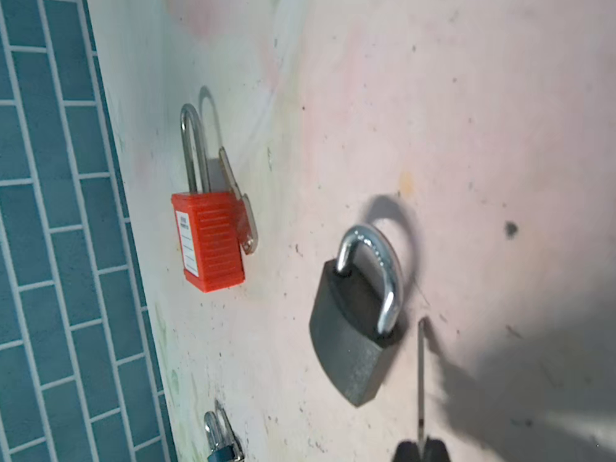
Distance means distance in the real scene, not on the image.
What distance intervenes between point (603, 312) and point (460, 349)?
0.126ft

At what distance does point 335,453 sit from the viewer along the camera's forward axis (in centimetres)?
17.1

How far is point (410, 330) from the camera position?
0.11 metres

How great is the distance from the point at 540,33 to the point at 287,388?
0.18m

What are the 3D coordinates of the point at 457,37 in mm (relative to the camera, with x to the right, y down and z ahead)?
(30, -37, 79)

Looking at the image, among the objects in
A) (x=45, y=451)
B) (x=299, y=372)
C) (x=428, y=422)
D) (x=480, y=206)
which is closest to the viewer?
(x=480, y=206)

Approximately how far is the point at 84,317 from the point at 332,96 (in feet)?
2.12

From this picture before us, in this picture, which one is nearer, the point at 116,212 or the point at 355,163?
the point at 355,163

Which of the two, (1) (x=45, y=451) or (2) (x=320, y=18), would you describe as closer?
(2) (x=320, y=18)

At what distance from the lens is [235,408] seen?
305 millimetres

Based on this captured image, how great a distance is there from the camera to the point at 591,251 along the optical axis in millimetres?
61

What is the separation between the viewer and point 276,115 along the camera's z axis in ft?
0.54

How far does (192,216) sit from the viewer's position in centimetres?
22.0

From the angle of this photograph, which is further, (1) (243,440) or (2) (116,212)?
(2) (116,212)

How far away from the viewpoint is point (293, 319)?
18.5cm

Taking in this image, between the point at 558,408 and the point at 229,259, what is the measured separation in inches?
7.06

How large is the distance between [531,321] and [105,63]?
0.60 metres

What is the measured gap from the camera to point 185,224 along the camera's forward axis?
234 mm

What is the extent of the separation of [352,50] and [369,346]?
0.07 m

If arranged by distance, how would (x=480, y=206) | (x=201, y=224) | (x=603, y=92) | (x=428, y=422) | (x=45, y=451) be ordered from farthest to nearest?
(x=45, y=451), (x=201, y=224), (x=428, y=422), (x=480, y=206), (x=603, y=92)

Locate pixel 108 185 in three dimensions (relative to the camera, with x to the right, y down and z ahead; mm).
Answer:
(-268, -60, 681)

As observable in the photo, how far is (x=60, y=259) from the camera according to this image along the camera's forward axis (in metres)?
0.66

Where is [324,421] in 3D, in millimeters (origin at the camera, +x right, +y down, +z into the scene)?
(8, 73, 175)
